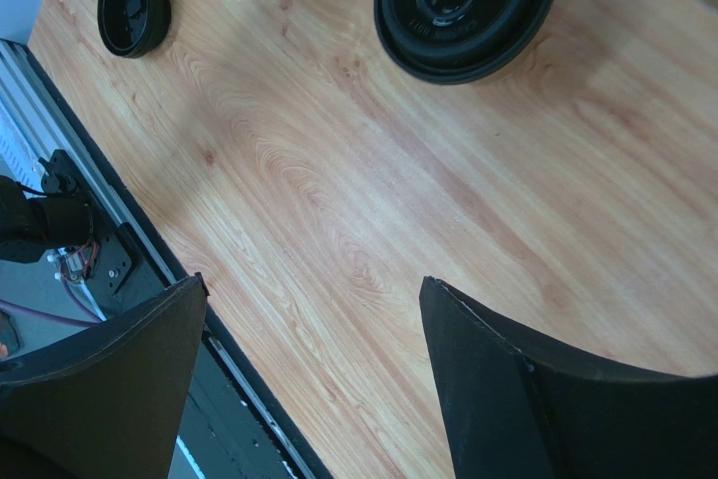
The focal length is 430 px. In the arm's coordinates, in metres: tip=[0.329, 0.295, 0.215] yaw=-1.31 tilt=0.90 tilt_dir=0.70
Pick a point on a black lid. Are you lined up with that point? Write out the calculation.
Black lid: pixel (463, 30)
Spot straight below the gripper: (443, 238)
Error right in the image ≈ 0.033 m
Error up in the image ≈ 0.111 m
Image right, in the arm's axes = (cos(yaw), sin(yaw)) = (cos(-1.31), sin(-1.31)) = (0.258, -0.966)
Image up, in the arm's axes = (-sin(yaw), cos(yaw)) = (0.966, 0.258)
Move = error right * image right + error up * image up = 0.033 * (0.258, -0.966) + 0.111 * (0.966, 0.258) = (0.116, -0.003) m
New position = tip + move = (0.329, 0.295) + (0.116, -0.003) = (0.445, 0.292) m
Length of the move = sqrt(0.116^2 + (-0.003)^2) = 0.116 m
Lined up (within 0.02 m)? 0.116 >= 0.02, so no
